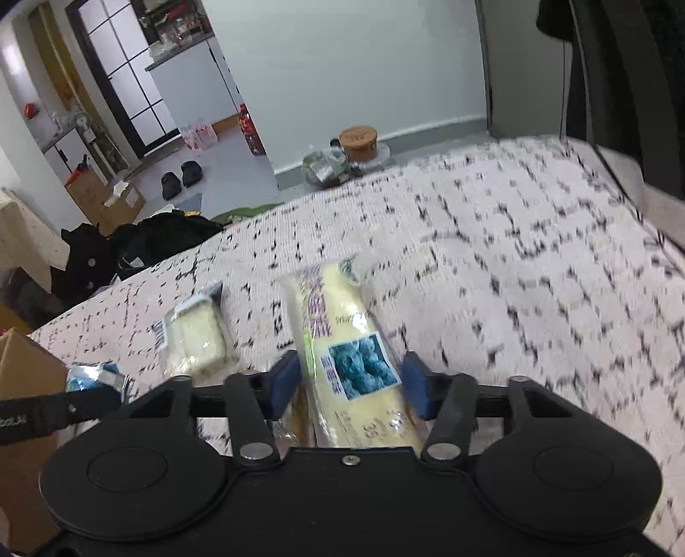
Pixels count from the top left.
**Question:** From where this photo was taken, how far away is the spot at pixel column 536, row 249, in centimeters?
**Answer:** Roughly 18.0 cm.

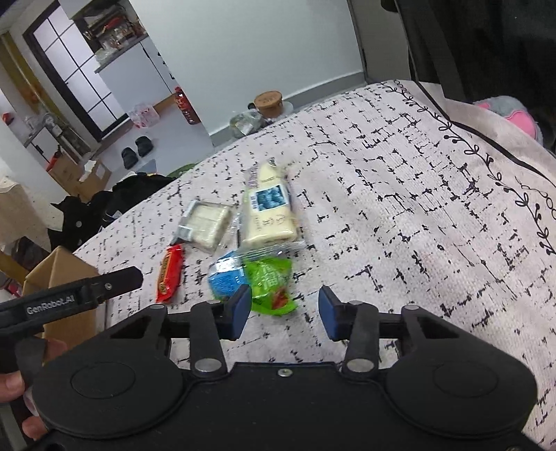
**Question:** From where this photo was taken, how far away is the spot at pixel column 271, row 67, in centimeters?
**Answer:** Roughly 111.9 cm.

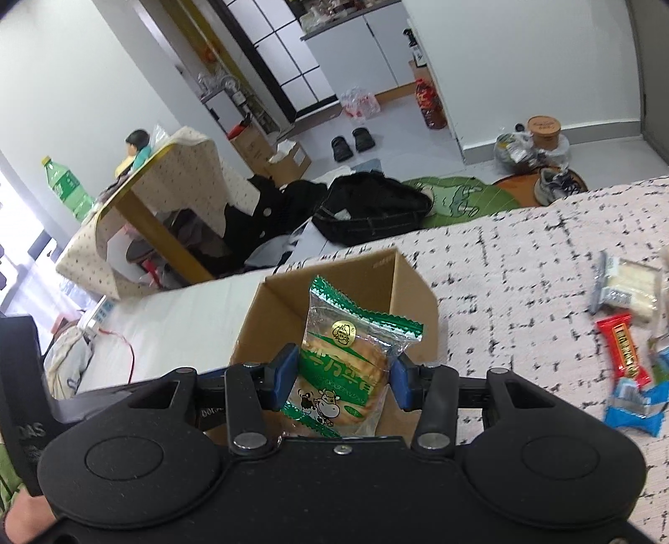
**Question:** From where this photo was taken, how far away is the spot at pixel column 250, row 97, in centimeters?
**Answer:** Roughly 258.3 cm.

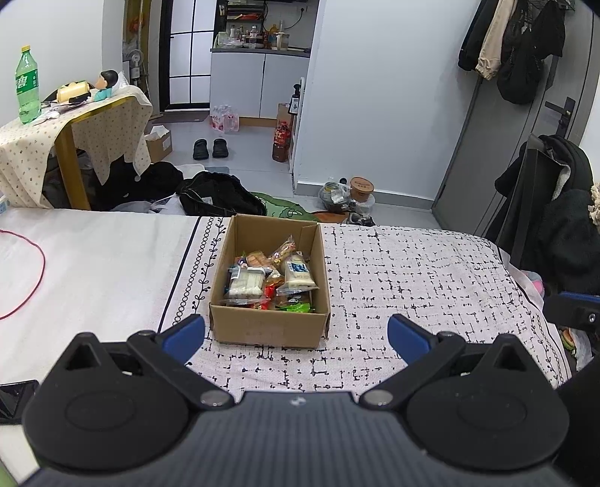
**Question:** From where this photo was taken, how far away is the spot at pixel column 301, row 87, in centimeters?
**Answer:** Roughly 145.4 cm.

